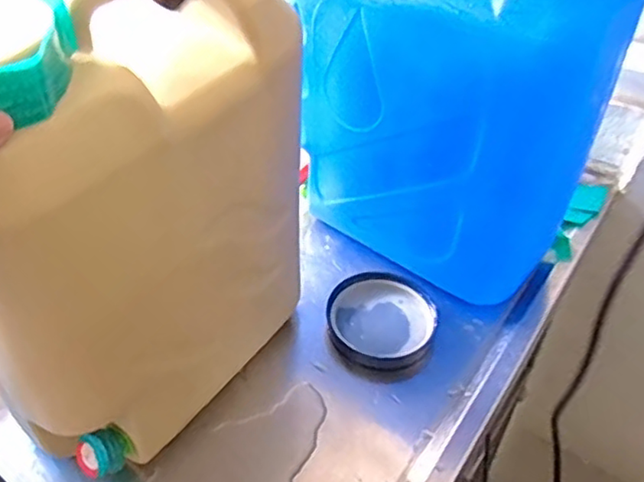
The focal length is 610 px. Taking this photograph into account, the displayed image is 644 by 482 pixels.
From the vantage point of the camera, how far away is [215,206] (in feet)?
1.51

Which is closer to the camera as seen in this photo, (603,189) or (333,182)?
(333,182)

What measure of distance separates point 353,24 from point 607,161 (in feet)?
1.61

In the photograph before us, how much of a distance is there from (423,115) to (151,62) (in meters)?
0.27

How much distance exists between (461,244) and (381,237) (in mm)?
102

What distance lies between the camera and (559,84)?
54.7cm

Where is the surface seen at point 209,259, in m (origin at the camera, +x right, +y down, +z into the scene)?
(-0.090, 0.014, 0.482)

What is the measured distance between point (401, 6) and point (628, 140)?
1.532 feet

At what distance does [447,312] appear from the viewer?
29.16 inches

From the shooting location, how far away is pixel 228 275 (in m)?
0.52

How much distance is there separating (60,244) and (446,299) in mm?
503

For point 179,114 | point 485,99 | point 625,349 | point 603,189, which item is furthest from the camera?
point 625,349

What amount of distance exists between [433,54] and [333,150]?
184 millimetres

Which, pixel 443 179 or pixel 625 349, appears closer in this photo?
pixel 443 179

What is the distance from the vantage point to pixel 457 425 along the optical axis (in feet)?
2.08

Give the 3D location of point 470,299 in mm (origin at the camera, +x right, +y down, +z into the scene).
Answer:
(167, 66, 733)

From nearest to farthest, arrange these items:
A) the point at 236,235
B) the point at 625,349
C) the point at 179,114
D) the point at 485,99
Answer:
1. the point at 179,114
2. the point at 236,235
3. the point at 485,99
4. the point at 625,349

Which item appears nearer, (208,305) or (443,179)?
(208,305)

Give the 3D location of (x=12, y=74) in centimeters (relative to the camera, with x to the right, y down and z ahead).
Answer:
(-16.3, -8.8, 30.3)

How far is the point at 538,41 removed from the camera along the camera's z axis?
20.06 inches

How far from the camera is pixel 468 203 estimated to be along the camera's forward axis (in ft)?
2.14

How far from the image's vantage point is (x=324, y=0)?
608 mm

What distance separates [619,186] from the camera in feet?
2.98
